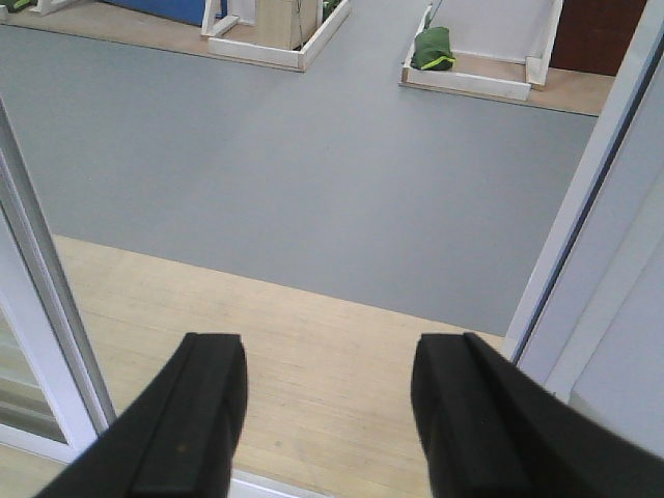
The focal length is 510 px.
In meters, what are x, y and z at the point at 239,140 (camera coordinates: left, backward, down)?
(0.360, -2.067, -0.364)

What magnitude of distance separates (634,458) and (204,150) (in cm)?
202.2

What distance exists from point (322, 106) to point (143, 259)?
1.189 m

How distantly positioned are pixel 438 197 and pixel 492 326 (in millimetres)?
589

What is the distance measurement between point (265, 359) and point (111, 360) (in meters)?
0.356

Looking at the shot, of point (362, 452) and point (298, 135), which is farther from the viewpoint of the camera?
point (298, 135)

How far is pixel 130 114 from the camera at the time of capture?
2188 millimetres

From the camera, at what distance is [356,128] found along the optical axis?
2203mm

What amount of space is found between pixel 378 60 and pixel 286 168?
3.902 ft

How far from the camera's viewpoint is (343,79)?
101.76 inches

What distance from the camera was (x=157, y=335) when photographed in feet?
4.200

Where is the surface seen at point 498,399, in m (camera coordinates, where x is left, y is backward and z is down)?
(-0.032, -0.098, 0.032)

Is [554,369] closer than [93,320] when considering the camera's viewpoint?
Yes

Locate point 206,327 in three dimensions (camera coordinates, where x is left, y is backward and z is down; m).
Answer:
(0.311, -1.316, 0.246)

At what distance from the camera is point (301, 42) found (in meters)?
2.717

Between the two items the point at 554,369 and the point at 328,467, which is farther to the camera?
the point at 328,467

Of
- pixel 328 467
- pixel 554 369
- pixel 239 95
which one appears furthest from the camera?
pixel 239 95

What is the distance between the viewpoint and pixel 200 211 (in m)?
1.706

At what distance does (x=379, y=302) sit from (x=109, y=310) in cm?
71.5

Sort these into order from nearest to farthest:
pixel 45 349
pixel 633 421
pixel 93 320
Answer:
pixel 633 421 < pixel 45 349 < pixel 93 320

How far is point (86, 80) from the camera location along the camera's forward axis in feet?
7.923

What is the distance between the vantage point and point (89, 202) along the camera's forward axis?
1708mm

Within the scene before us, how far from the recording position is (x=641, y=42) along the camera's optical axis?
0.392 meters
